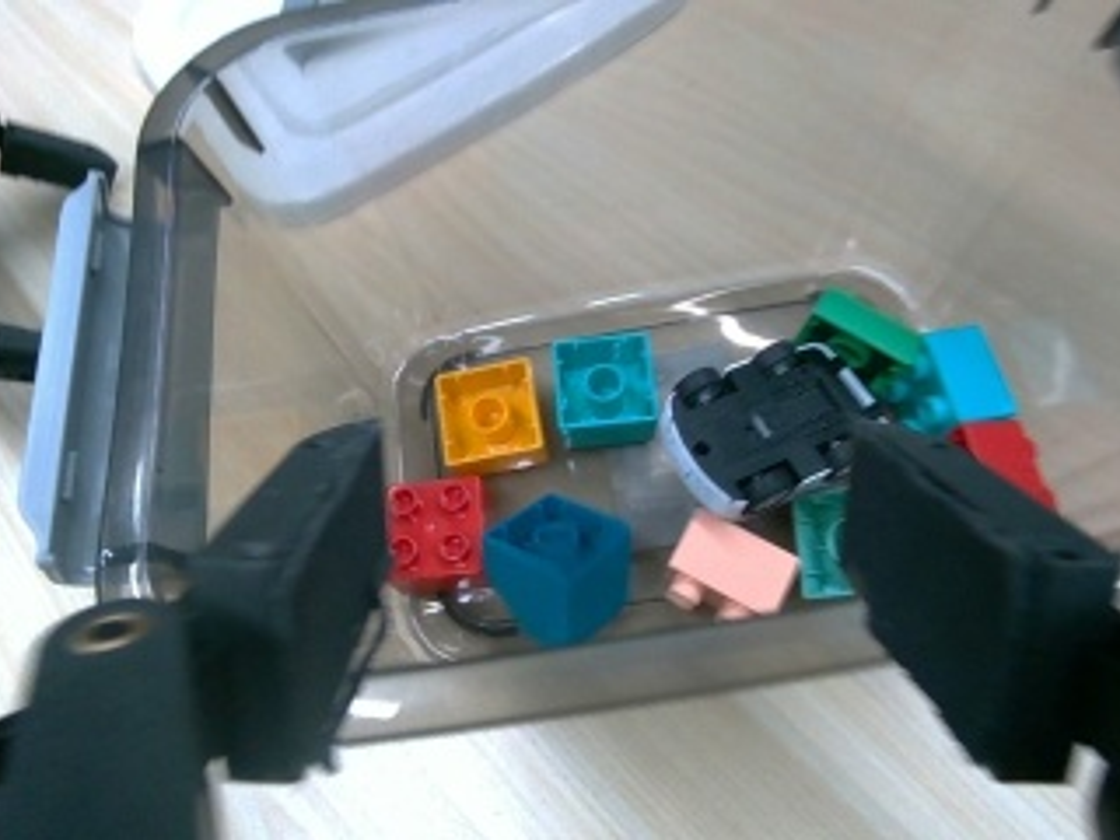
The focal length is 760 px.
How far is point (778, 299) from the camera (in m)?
0.286
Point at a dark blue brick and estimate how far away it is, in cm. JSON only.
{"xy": [561, 565], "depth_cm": 21.0}
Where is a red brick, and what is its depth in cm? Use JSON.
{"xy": [435, 530], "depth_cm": 23.9}
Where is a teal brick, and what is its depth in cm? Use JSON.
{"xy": [603, 386], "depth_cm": 25.6}
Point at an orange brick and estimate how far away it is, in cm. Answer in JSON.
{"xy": [491, 414], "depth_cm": 25.7}
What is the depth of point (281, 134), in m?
0.199
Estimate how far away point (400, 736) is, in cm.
11.9
